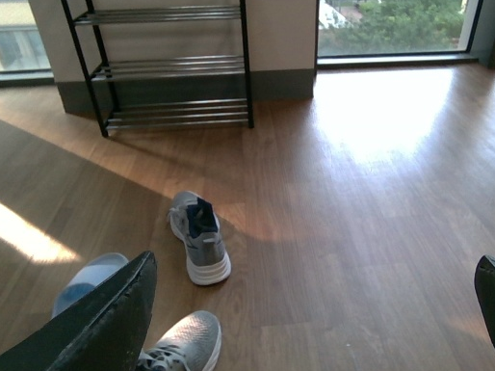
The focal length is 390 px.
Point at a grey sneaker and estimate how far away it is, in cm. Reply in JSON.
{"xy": [194, 222], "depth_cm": 70.5}
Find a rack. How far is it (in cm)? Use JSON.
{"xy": [230, 111], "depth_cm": 142.8}
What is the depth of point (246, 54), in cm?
127.7
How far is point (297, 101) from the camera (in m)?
1.535
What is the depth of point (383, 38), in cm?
175.6
